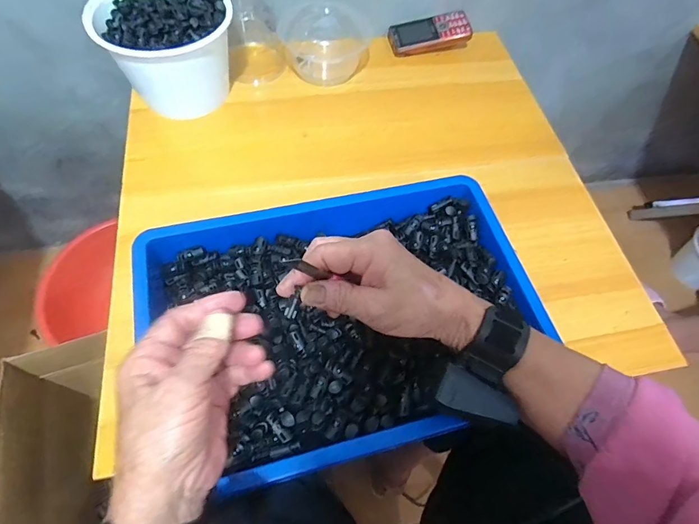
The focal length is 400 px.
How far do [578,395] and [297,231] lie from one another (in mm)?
308

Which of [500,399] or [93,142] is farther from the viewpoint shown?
[93,142]

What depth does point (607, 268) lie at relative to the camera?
491 millimetres

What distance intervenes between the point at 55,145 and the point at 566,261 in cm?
88.9

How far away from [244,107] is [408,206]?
29.7 centimetres

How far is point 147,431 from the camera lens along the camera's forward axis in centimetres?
22.7

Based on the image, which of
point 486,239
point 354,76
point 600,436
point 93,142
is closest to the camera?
point 600,436

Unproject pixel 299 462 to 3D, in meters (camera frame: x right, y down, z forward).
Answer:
(-0.038, 0.153, 0.308)

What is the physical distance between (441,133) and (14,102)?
0.69m

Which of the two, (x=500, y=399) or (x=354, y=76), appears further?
(x=354, y=76)

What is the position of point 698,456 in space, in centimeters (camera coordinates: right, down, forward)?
(22.7, 12.6, 26.2)

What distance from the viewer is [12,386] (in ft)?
1.88

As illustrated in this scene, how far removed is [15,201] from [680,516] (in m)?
1.15

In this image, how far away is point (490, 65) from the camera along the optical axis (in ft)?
2.20

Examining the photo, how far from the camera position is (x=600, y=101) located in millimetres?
996

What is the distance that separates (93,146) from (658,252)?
4.996 feet

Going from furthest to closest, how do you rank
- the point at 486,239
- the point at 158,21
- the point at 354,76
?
the point at 354,76
the point at 158,21
the point at 486,239

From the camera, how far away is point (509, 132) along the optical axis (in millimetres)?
584

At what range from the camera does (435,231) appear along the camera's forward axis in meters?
0.45

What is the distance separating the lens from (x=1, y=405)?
0.55 m

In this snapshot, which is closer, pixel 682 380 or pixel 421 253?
pixel 421 253

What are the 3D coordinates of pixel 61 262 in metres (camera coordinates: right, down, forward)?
(-0.614, 0.001, 0.860)

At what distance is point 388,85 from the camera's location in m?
0.64
